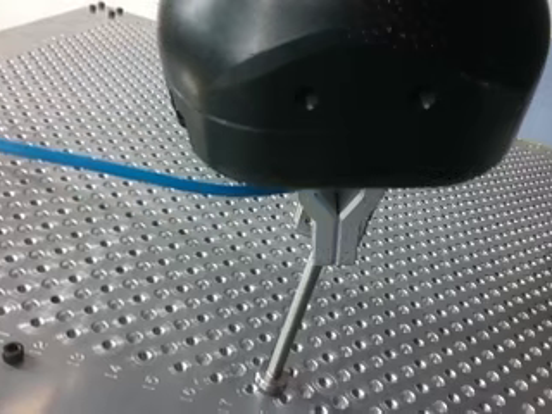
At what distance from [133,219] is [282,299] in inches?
4.90

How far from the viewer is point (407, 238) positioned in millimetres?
463

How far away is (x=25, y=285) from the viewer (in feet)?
1.01

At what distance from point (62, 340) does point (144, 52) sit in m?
0.51

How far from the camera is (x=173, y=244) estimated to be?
1.230ft

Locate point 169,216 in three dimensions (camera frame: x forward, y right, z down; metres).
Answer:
(0.402, -0.081, 0.007)

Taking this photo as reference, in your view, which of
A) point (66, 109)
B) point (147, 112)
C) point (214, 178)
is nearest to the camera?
point (214, 178)

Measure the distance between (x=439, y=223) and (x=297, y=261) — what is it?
178mm

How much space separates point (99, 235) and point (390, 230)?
0.812 ft

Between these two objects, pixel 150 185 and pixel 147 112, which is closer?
pixel 150 185

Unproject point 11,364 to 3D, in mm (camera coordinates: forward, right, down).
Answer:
(260, -129, 77)

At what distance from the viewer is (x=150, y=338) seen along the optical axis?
29.5 centimetres

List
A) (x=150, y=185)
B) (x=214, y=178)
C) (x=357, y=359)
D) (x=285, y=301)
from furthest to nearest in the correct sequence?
(x=214, y=178) → (x=150, y=185) → (x=285, y=301) → (x=357, y=359)

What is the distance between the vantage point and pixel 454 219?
51.7 centimetres

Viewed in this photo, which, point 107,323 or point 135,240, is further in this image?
point 135,240

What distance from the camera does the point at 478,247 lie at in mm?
480

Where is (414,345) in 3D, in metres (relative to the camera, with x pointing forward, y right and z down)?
(0.345, 0.093, 0.093)

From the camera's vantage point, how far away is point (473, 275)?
437mm

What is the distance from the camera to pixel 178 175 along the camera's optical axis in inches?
18.01

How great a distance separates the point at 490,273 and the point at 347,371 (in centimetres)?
20.2

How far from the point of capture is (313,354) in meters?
0.32

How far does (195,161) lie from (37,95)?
0.17m

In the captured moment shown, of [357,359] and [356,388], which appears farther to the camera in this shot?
[357,359]
